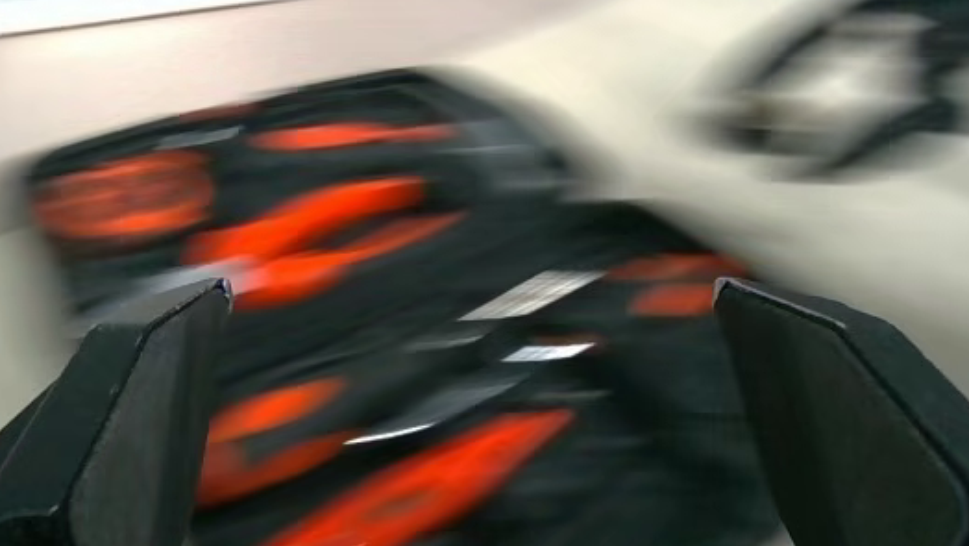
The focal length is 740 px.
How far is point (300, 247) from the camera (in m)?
0.274
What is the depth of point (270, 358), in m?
0.227
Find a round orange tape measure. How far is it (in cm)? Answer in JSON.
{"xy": [143, 198], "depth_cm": 28.0}
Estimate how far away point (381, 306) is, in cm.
25.1
